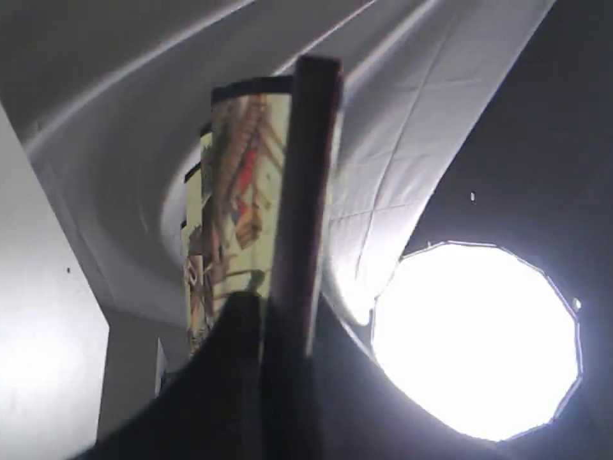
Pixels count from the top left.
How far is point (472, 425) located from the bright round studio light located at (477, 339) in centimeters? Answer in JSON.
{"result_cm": 38}
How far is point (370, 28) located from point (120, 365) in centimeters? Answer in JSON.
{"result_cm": 164}
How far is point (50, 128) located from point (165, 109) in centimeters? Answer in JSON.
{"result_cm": 29}
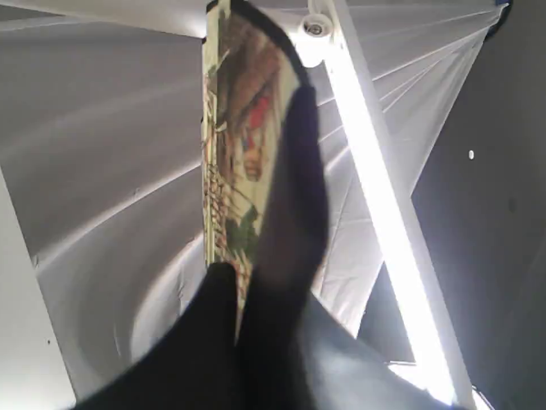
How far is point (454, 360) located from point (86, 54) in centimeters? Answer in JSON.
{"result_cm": 129}
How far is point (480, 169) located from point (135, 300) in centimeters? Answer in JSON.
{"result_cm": 289}
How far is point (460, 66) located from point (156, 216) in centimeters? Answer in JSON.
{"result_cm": 107}
